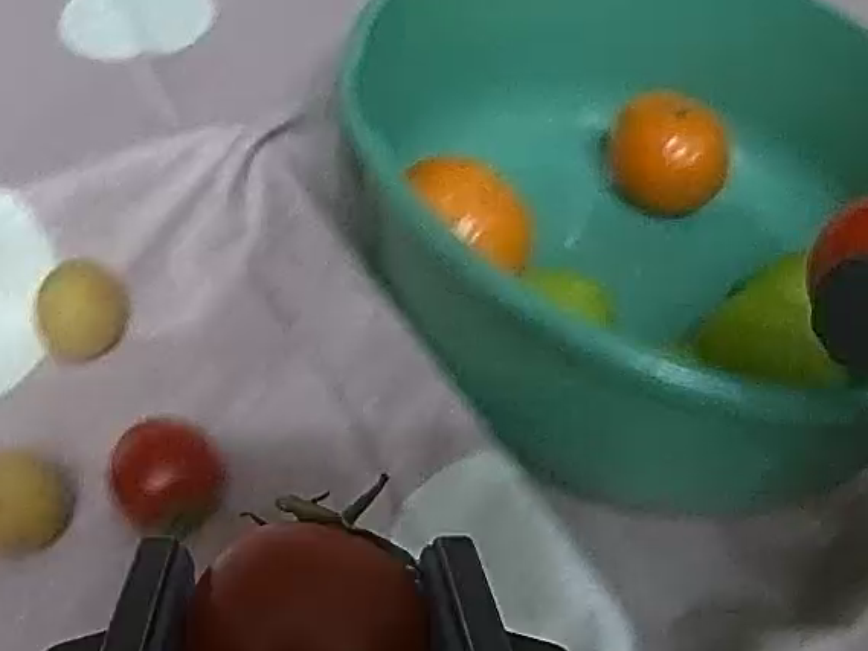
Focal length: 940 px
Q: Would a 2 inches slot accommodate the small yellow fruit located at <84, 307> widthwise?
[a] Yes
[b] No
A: a
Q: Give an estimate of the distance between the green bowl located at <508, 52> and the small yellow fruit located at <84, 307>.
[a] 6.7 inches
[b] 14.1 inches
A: a
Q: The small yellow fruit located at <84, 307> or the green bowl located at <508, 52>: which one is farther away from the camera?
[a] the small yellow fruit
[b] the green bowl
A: b
